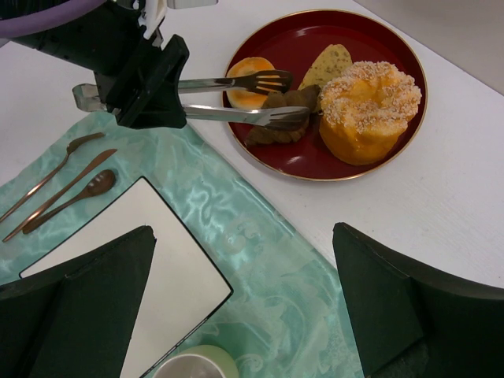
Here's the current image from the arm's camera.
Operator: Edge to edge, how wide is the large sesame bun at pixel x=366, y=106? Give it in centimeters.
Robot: Looks like 11.2 cm.
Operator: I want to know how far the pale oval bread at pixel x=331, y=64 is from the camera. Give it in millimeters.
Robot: Depth: 454 mm.
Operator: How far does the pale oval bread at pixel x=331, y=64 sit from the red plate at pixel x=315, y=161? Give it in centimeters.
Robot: The distance is about 14.7 cm.
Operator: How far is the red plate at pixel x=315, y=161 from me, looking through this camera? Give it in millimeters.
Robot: Close to 446 mm.
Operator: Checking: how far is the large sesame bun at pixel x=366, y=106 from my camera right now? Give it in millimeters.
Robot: 402 mm or so.
